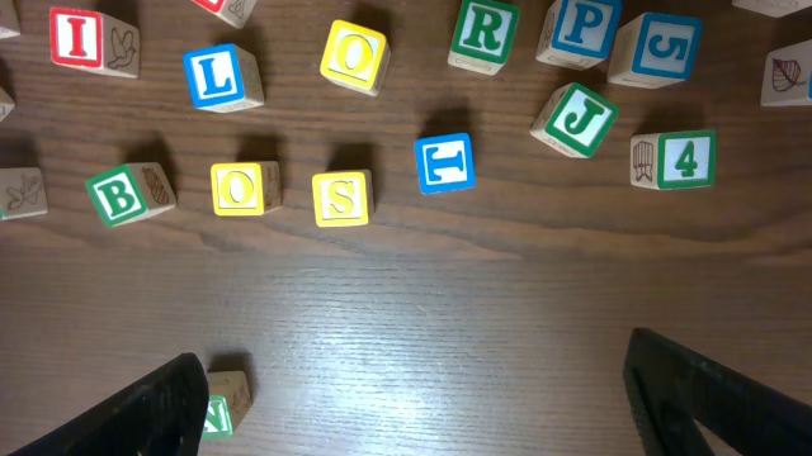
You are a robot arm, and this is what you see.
the wooden block located at <94, 42> lateral offset from the fingertips (inches): left 7
the green-faced cube located at <673, 156> L-R distance from jaws (inches): right 6
up/down move to align with the wooden block located at <94, 42> (tool frame) (inches): up 3
jaw tips to the wooden block located at <94, 42> forward along the tool axis (inches): 7
gripper approach distance the green-faced cube located at <673, 156> (inches): 6
